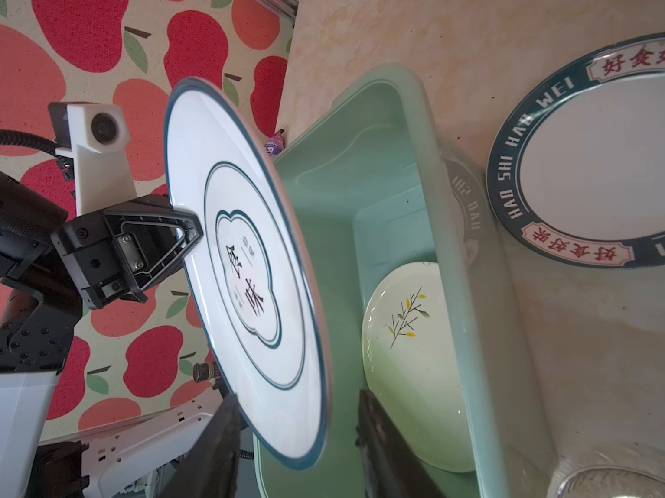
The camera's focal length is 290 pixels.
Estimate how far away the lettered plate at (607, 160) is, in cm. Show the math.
Real span ≈ 18.6 cm
Edge pixels: (598, 50), (598, 267)
Apparent span = 267 - 50 = 217 px
Depth = focal length * real span / apparent span = 290 * 18.6 / 217 = 24.9 cm
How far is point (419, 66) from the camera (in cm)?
41.6
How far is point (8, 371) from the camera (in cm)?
27.3
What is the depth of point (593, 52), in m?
0.268
